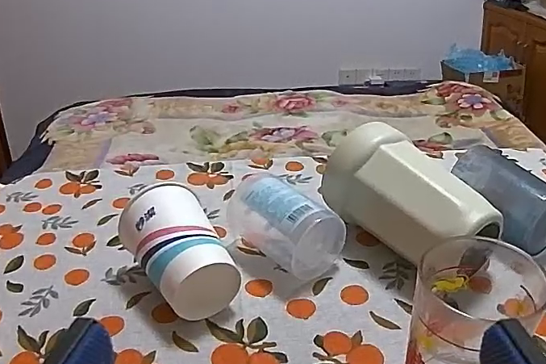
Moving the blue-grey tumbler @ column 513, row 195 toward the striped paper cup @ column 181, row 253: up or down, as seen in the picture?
Down.
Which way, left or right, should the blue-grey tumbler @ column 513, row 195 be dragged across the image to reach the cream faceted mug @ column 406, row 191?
Left.
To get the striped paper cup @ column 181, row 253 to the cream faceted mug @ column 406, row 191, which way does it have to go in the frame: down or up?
Up.
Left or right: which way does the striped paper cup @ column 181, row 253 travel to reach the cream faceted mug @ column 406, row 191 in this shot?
Right.
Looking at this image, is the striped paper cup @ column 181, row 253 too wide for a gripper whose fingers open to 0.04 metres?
Yep.
